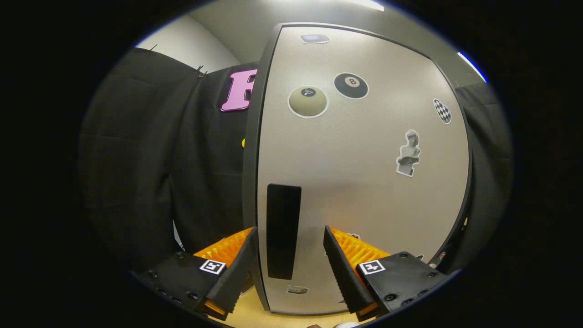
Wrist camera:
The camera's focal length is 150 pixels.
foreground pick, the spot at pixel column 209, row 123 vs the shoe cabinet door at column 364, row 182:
shoe cabinet door at column 364, row 182
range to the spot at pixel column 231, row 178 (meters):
0.605
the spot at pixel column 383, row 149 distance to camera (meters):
0.138
